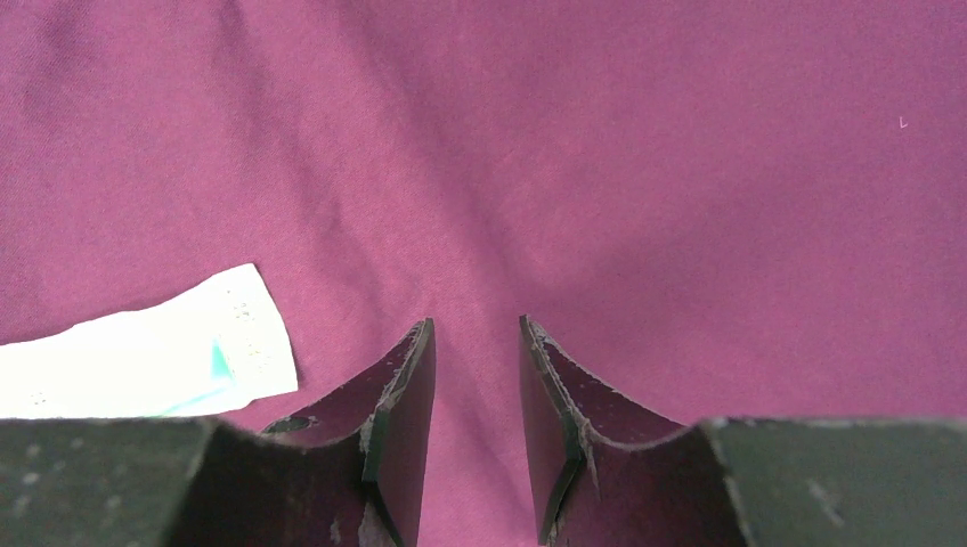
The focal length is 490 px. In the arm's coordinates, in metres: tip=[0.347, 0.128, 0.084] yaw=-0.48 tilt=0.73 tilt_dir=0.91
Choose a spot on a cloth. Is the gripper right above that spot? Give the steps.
Cloth: pixel (659, 173)
Going straight down, the gripper lands at: (452, 284)
Offset right in the image ≈ 0.095 m
Offset up in the image ≈ 0.049 m
Image right, in the arm's axes = (cos(yaw), sin(yaw)) = (cos(-0.48), sin(-0.48)) = (0.887, -0.462)
Image up, in the arm's axes = (-sin(yaw), cos(yaw)) = (0.462, 0.887)
Move = offset right × image right + offset up × image up = 0.095 × (0.887, -0.462) + 0.049 × (0.462, 0.887) = (0.107, 0.000) m
New position = tip + move = (0.347, 0.128) + (0.107, 0.000) = (0.454, 0.128) m
Length of the move = √(0.107² + 0.000²) = 0.107 m
Lined up (within 0.02 m)? 0.107 ≥ 0.02, so no
